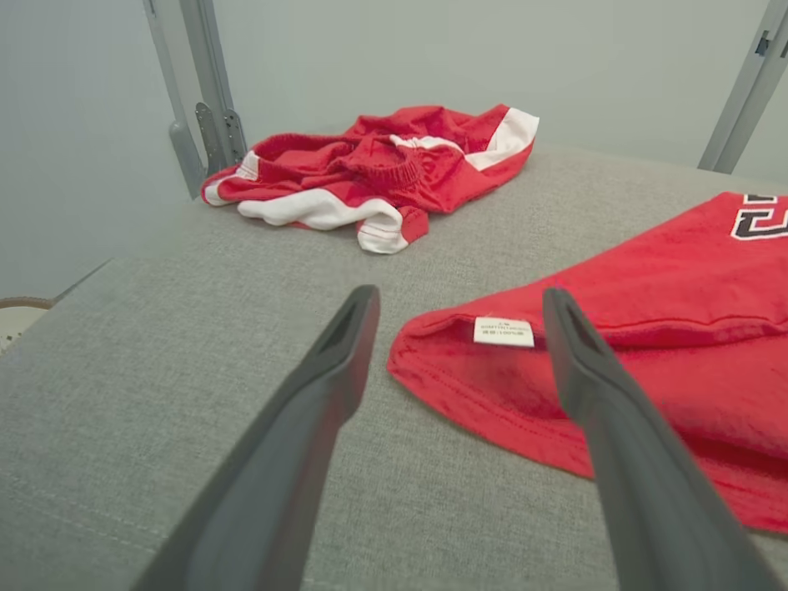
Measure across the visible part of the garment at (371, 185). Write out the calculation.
Physical size: about 25.7 cm
Edges: (238, 211), (528, 156)
Size in the image = sqrt((528 - 238)^2 + (211 - 156)^2) = 295 px
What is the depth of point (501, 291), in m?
0.244
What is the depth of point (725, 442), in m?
0.188
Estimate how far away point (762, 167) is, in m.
0.754
